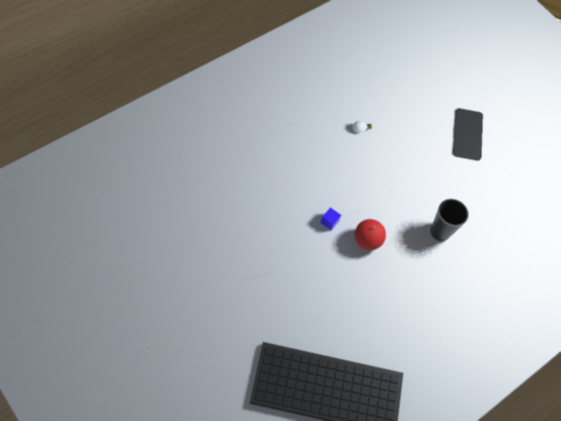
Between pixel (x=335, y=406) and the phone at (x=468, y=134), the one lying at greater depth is the phone at (x=468, y=134).
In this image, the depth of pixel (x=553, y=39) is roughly 202 cm.
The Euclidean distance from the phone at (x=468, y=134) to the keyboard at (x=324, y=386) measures 75 cm.
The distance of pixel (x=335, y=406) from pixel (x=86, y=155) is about 80 cm.
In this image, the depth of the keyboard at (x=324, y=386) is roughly 150 cm.
